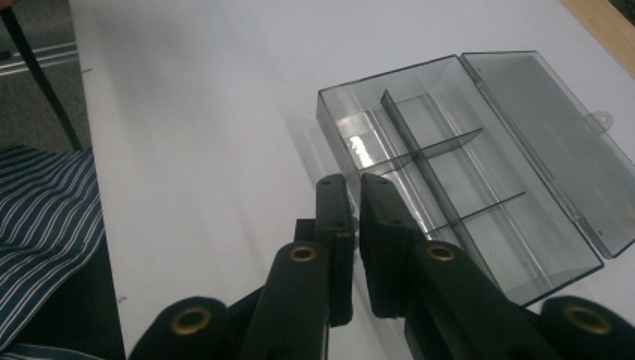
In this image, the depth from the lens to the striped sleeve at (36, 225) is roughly 11.0 inches.
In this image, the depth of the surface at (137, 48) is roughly 11.5 inches.
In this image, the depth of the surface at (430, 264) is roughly 2.6 inches.
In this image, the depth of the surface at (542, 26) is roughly 14.1 inches.
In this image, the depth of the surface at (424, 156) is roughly 10.0 inches.
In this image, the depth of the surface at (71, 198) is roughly 12.0 inches.
